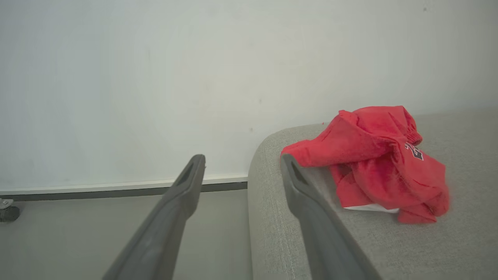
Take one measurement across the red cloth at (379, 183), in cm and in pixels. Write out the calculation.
True size ~ 13.9 cm
Edge pixels: (335, 117), (406, 223)
Size in the image = sqrt((406 - 335)**2 + (223 - 117)**2) = 128 px
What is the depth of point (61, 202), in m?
0.71
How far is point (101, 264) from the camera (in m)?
0.54
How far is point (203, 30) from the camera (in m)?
0.41
